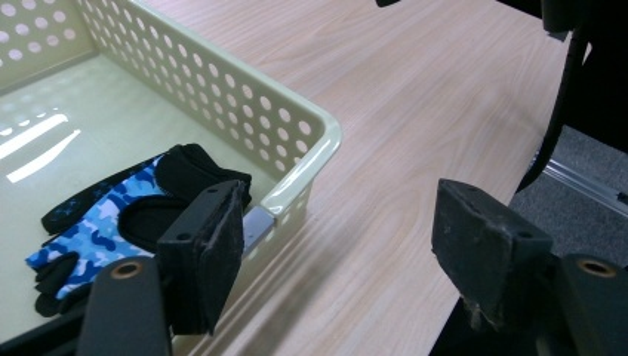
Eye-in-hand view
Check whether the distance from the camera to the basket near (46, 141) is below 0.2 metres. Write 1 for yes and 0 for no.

0

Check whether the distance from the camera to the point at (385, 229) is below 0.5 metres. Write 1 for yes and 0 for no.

1

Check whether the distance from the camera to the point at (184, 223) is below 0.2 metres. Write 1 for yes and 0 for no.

1

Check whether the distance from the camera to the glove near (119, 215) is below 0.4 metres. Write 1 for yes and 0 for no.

1

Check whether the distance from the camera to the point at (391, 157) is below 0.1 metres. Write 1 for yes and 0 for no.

0

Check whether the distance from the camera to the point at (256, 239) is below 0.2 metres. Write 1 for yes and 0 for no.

1

